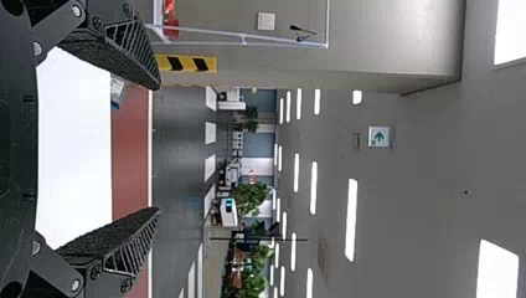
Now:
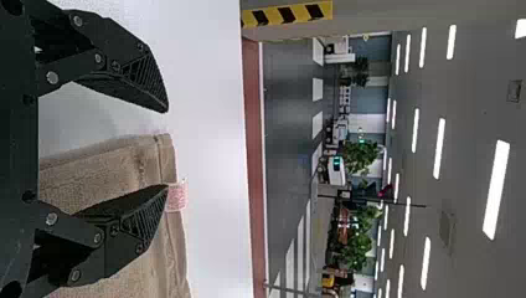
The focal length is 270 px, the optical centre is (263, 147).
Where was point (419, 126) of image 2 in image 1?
[300, 168]
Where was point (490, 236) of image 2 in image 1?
[351, 259]
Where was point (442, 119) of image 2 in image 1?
[315, 163]
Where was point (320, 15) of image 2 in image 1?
[205, 68]
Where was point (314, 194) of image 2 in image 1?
[206, 237]
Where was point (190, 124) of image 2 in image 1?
[55, 149]
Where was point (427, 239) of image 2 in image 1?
[309, 270]
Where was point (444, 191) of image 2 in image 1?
[319, 225]
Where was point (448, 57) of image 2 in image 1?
[316, 112]
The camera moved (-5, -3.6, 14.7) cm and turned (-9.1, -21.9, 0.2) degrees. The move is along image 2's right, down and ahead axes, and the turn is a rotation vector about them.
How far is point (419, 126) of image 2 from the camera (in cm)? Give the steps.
Match in image 1: (300, 168)
Lens distortion: small
Without the rotation = (300, 168) rotated by (9.1, 21.9, -0.2) degrees = (417, 124)
Parallax in x = 417 - 419 = -2 px, too small to triangulate
Estimated depth ~ 734.8 cm
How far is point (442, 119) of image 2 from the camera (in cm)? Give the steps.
Match in image 1: (315, 163)
Lens distortion: small
Without the rotation = (315, 163) rotated by (9.1, 21.9, -0.2) degrees = (438, 118)
Parallax in x = 438 - 442 = -4 px, too small to triangulate
Estimated depth ~ 536.5 cm
